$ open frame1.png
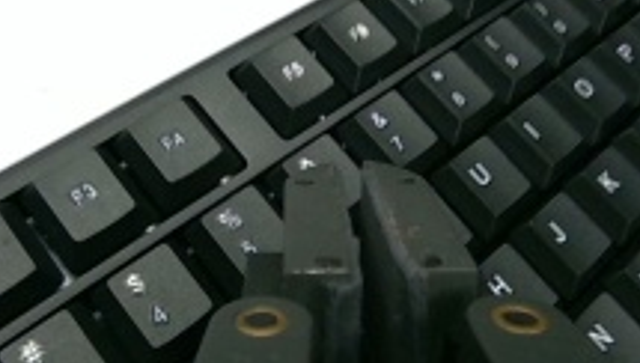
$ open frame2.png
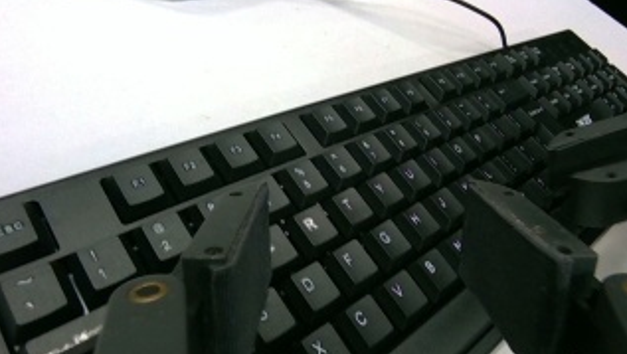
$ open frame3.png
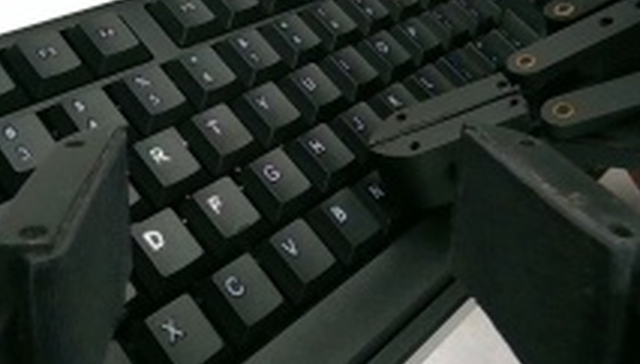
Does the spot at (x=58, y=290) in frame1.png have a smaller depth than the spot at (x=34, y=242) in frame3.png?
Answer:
No
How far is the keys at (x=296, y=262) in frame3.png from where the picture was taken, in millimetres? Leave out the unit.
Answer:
157
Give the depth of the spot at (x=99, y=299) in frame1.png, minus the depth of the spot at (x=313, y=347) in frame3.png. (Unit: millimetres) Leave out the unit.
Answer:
-48
